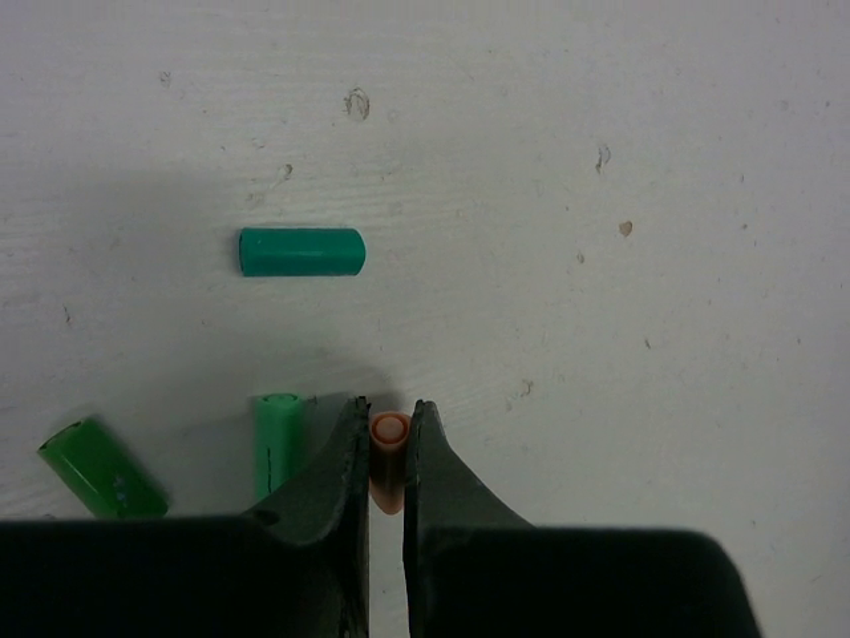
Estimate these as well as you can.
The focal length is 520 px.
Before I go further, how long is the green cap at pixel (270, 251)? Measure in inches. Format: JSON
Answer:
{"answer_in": 1.2}
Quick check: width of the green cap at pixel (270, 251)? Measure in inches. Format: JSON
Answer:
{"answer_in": 0.5}
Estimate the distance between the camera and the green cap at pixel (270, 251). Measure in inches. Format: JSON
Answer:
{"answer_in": 5.0}
